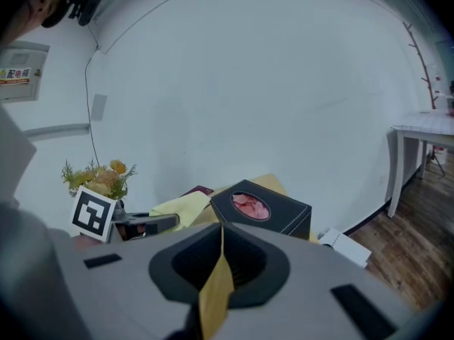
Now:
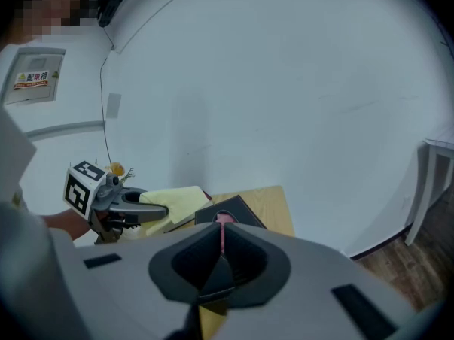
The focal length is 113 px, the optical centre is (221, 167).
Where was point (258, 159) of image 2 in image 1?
[252, 152]
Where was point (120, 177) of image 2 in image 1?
[123, 175]
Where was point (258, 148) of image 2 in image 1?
[251, 142]
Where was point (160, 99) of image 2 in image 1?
[152, 99]
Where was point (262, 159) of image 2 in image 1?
[255, 151]
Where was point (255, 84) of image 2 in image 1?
[246, 86]
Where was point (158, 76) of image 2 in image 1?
[149, 76]
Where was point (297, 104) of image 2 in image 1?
[281, 103]
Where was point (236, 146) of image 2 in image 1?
[231, 141]
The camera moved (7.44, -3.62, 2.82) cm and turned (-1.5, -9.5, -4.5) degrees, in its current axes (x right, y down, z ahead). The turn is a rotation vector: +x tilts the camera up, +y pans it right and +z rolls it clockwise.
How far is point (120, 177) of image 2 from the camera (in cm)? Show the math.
In image 1: (123, 175)
Lens distortion: too large to triangulate
Depth by eye: about 28.0 cm
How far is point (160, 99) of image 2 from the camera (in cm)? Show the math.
In image 1: (152, 99)
Lens distortion: too large to triangulate
Depth by eye: about 51.5 cm
